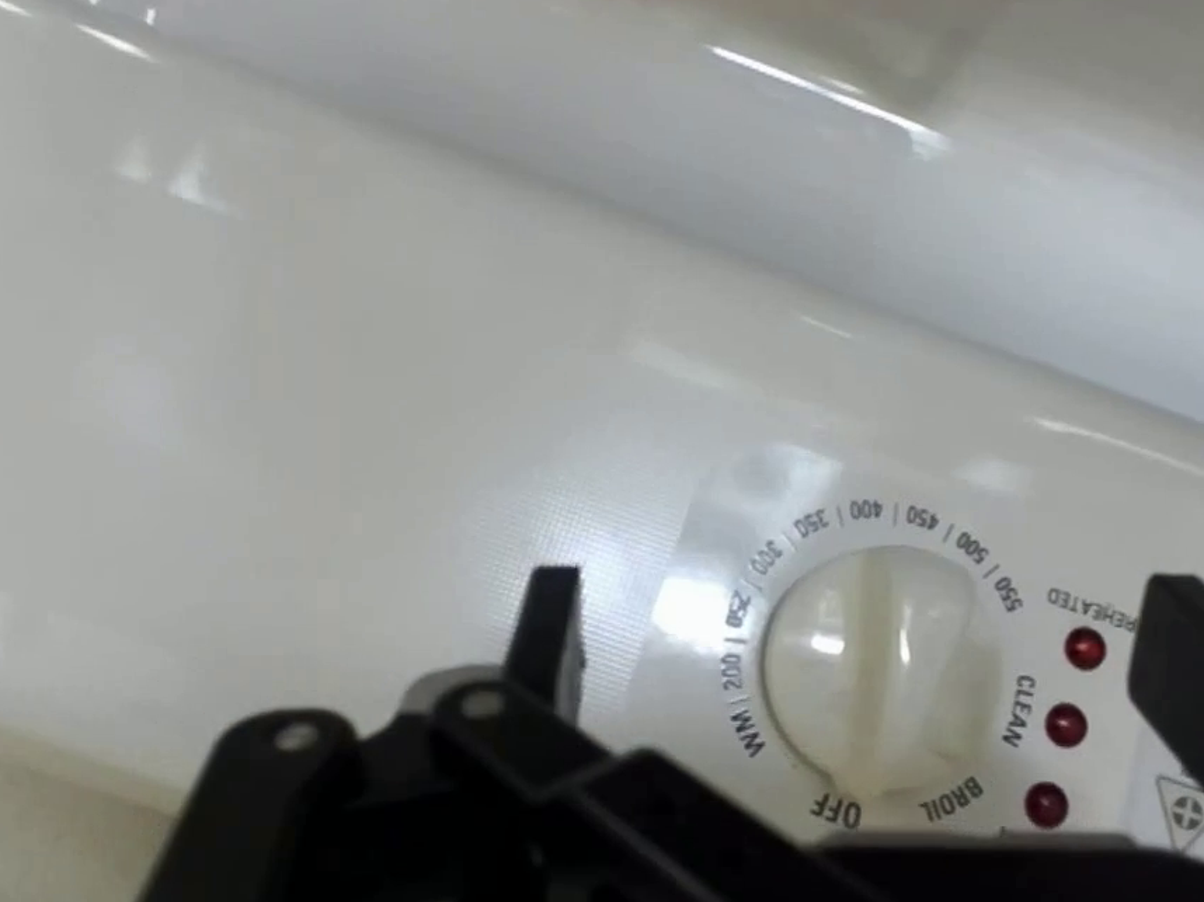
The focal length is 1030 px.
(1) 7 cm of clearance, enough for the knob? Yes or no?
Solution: Yes.
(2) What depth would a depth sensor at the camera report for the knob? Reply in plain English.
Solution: Its depth is about 21.4 cm.
